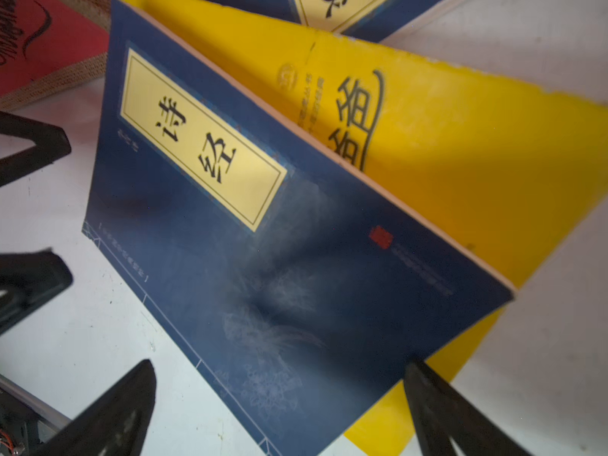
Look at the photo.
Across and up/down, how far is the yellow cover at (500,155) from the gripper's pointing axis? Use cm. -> 6.7 cm right, then 7.1 cm up
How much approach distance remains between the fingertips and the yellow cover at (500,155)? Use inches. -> Approximately 0.7 in
